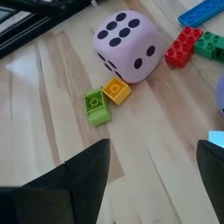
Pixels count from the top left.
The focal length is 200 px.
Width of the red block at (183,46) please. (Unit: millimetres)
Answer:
35 millimetres
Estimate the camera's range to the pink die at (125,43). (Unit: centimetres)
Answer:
27.0 centimetres
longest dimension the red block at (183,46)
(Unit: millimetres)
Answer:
72 millimetres
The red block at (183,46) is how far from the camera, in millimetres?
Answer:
310 millimetres
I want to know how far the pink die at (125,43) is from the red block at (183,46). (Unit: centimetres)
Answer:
9.6 centimetres
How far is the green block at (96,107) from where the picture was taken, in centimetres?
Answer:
31.5 centimetres
